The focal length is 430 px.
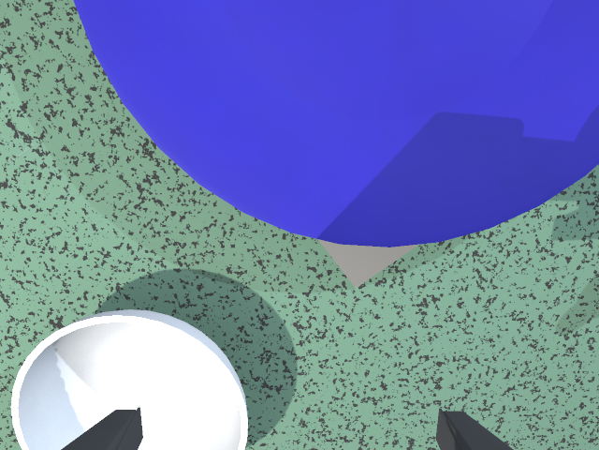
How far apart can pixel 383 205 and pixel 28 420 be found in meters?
0.184

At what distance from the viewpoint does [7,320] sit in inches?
8.34

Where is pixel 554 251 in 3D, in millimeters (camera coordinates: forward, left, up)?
(203, -121, -13)

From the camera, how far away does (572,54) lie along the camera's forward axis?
0.171 meters

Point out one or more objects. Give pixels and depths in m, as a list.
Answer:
- bowl [130,380]: 0.216 m

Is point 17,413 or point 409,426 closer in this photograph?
point 17,413

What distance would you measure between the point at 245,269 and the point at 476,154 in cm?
11.6

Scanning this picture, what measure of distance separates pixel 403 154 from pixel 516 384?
0.137 m

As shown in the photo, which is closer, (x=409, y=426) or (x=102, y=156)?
(x=102, y=156)

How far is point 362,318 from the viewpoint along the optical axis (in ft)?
0.694

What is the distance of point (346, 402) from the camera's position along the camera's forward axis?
8.79 inches

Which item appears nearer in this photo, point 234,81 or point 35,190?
point 234,81

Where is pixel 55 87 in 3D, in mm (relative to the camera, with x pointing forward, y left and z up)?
(185, 106, 59)

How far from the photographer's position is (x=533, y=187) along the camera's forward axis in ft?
0.577

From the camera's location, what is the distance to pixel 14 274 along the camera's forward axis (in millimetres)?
206

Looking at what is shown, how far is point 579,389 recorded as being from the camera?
22.1 centimetres

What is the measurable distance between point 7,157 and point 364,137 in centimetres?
16.0

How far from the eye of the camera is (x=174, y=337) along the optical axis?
20.9cm
